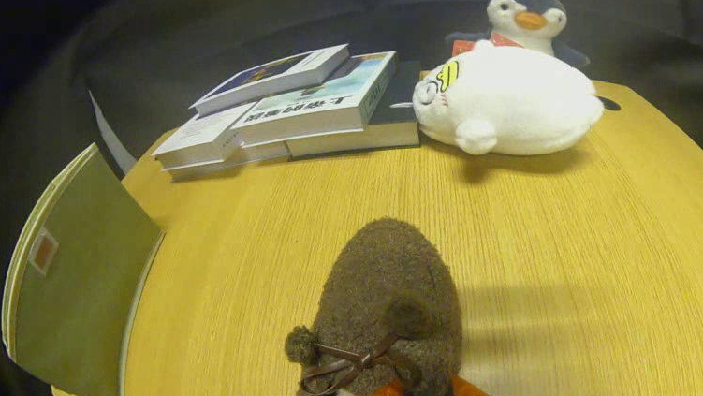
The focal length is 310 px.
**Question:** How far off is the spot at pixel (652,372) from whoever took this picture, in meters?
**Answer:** approximately 0.097 meters

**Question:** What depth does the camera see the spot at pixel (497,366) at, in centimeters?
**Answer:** approximately 14.9 centimeters

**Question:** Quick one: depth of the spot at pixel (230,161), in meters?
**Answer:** approximately 0.415 meters

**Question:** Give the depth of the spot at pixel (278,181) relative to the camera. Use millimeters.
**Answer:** approximately 365 millimeters

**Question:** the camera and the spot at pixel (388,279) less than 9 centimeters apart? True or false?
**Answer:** false

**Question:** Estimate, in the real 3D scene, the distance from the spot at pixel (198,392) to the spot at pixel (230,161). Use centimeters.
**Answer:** approximately 32.9 centimeters

